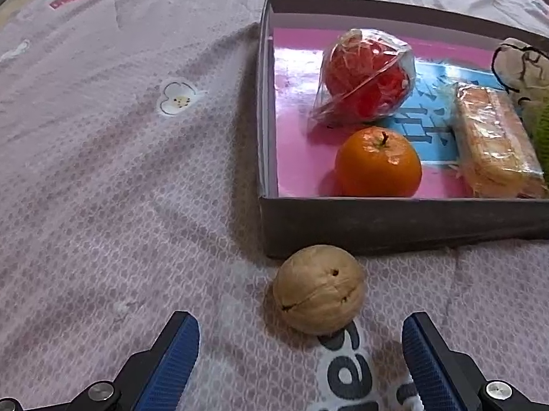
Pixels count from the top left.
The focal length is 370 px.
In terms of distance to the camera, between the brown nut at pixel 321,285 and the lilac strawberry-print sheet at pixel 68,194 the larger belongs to the lilac strawberry-print sheet.
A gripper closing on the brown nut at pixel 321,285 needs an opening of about 3.3 cm.
